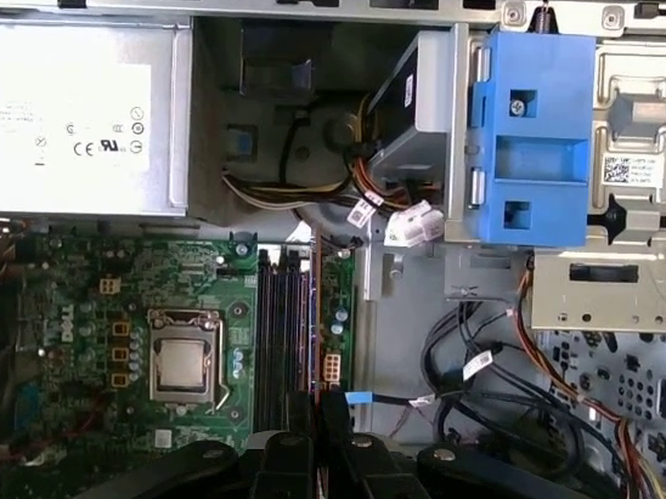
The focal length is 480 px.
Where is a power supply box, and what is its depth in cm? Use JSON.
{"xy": [78, 117], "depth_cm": 19.5}
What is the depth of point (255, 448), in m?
0.118
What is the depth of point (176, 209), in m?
0.197
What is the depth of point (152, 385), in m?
0.338
